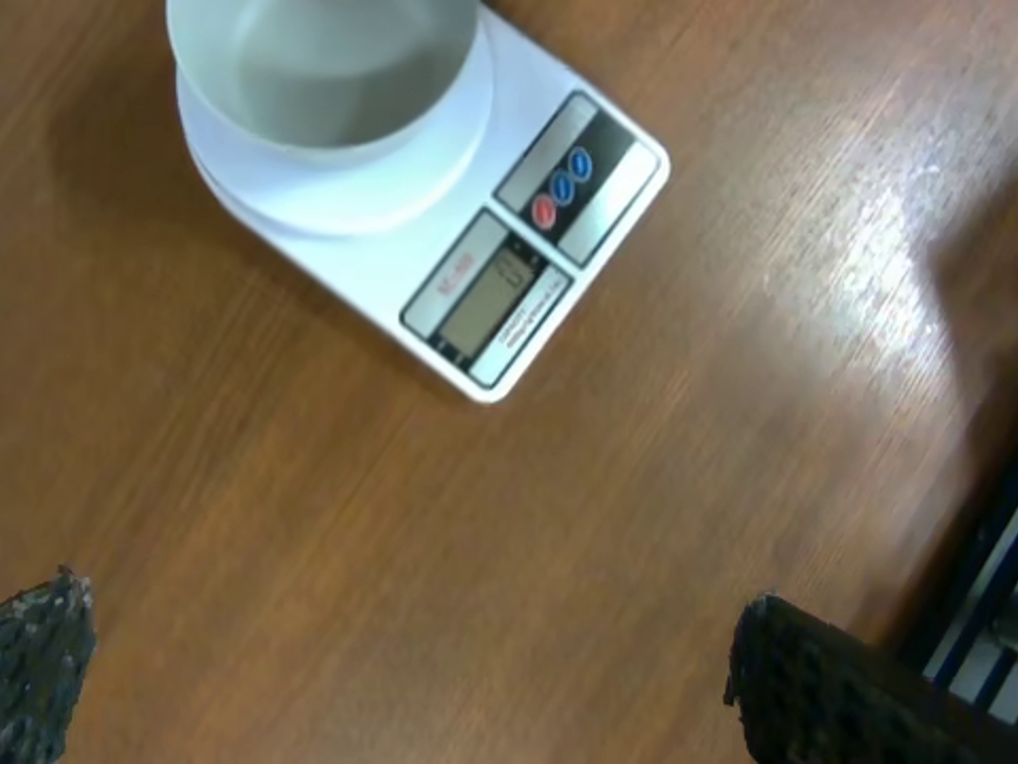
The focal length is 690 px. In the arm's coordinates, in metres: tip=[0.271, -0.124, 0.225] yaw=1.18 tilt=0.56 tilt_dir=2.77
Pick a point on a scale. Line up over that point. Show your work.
Scale: at (457, 232)
Going straight down, the gripper lands at: (425, 505)
Offset right in the image ~ 0.014 m
Offset up in the image ~ 0.127 m
Image right, in the arm's axes = (cos(yaw), sin(yaw)) = (cos(1.18), sin(1.18)) = (0.381, 0.925)
Image up, in the arm's axes = (-sin(yaw), cos(yaw)) = (-0.925, 0.381)
Move = offset right * image right + offset up * image up = 0.014 * (0.381, 0.925) + 0.127 * (-0.925, 0.381) = (-0.112, 0.061) m
Target = tip + move = (0.271, -0.124) + (-0.112, 0.061) = (0.159, -0.063) m
Length of the move = sqrt((-0.112)**2 + 0.061**2) = 0.128 m
Lined up before moving (within 0.02 m)? 0.128 >= 0.02, so no
